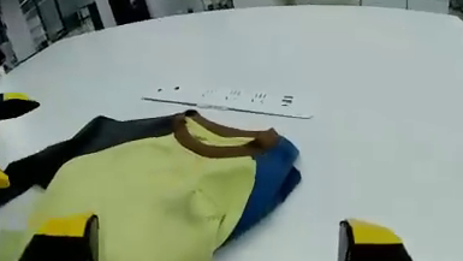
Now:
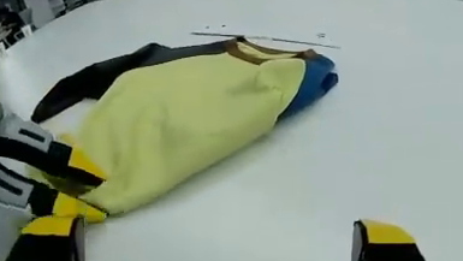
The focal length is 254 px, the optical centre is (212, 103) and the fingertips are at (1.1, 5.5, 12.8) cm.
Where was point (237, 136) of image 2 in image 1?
out of view
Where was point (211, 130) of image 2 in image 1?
out of view
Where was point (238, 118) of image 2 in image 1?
[170, 254]
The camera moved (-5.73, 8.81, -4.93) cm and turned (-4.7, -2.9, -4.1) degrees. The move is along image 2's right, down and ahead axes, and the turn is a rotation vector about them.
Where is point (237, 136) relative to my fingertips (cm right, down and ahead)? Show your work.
In image 1: out of view, so can't triangulate
Depth ≈ 21.9 cm
Right of the camera = (x − centre x) × depth ÷ focal length = (237 − 212) × 21.9 ÷ 254 = 2.2 cm
Down from the camera = (y − centre y) × depth ÷ focal length = (136 − 103) × 21.9 ÷ 254 = 2.8 cm
Offset = (right, down, depth) − fingertips = (2.2, 2.8, 21.9) − (1.1, 5.5, 12.8) = (1.1, -2.7, 9.1) cm
Is that point where the fingertips would close? no
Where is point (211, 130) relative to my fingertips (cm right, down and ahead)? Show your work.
In image 1: out of view, so can't triangulate
Depth ≈ 22.4 cm
Right of the camera = (x − centre x) × depth ÷ focal length = (211 − 212) × 22.4 ÷ 254 = -0.1 cm
Down from the camera = (y − centre y) × depth ÷ focal length = (130 − 103) × 22.4 ÷ 254 = 2.4 cm
Offset = (right, down, depth) − fingertips = (-0.1, 2.4, 22.4) − (1.1, 5.5, 12.8) = (-1.2, -3.1, 9.6) cm
Is that point where the fingertips would close? no
